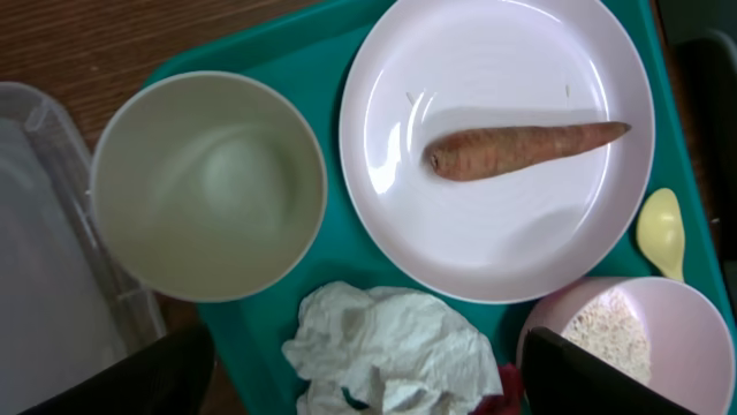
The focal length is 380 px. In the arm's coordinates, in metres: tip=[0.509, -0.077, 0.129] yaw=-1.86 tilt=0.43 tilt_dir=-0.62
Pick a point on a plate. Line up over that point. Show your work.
Plate: pixel (469, 63)
Where the gripper would land: (336, 255)
Gap right in the picture ≈ 0.076 m
Gap up in the picture ≈ 0.111 m
Picture right, in the arm's axes = (cos(yaw), sin(yaw)) = (cos(-1.86), sin(-1.86)) = (-0.285, -0.958)
Picture up, in the arm's axes = (-sin(yaw), cos(yaw)) = (0.958, -0.285)
Move = gap right × picture right + gap up × picture up = 0.076 × (-0.285, -0.958) + 0.111 × (0.958, -0.285) = (0.085, -0.104) m
Goal = tip + move = (0.509, -0.077) + (0.085, -0.104) = (0.594, -0.181) m
Distance to move = √(0.085² + (-0.104)²) = 0.134 m
Lined up already (within 0.02 m)? 0.134 ≥ 0.02, so no
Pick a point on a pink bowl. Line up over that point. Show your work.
Pink bowl: pixel (692, 347)
Where the gripper would land: (336, 255)
Gap right in the picture ≈ 0.213 m
Gap up in the picture ≈ -0.056 m
Picture right, in the arm's axes = (cos(yaw), sin(yaw)) = (cos(-1.86), sin(-1.86)) = (-0.285, -0.958)
Picture up, in the arm's axes = (-sin(yaw), cos(yaw)) = (0.958, -0.285)
Move = gap right × picture right + gap up × picture up = 0.213 × (-0.285, -0.958) + (-0.056) × (0.958, -0.285) = (-0.114, -0.188) m
Goal = tip + move = (0.509, -0.077) + (-0.114, -0.188) = (0.395, -0.265) m
Distance to move = √((-0.114)² + (-0.188)²) = 0.220 m
Lined up already (within 0.02 m)? 0.220 ≥ 0.02, so no
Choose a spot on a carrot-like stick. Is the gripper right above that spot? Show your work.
Carrot-like stick: pixel (479, 153)
Where the gripper would land: (336, 255)
Gap right in the picture ≈ 0.072 m
Gap up in the picture ≈ 0.057 m
Picture right, in the arm's axes = (cos(yaw), sin(yaw)) = (cos(-1.86), sin(-1.86)) = (-0.285, -0.958)
Picture up, in the arm's axes = (-sin(yaw), cos(yaw)) = (0.958, -0.285)
Move = gap right × picture right + gap up × picture up = 0.072 × (-0.285, -0.958) + 0.057 × (0.958, -0.285) = (0.034, -0.085) m
Goal = tip + move = (0.509, -0.077) + (0.034, -0.085) = (0.543, -0.162) m
Distance to move = √(0.034² + (-0.085)²) = 0.092 m
Lined up (within 0.02 m)? 0.092 ≥ 0.02, so no
